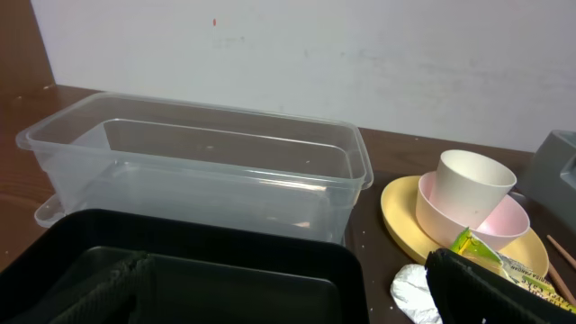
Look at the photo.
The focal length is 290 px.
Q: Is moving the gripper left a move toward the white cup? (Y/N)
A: N
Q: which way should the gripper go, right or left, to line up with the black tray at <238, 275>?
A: left
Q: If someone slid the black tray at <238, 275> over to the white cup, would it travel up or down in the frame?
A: up
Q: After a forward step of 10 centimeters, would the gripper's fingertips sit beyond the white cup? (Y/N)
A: N
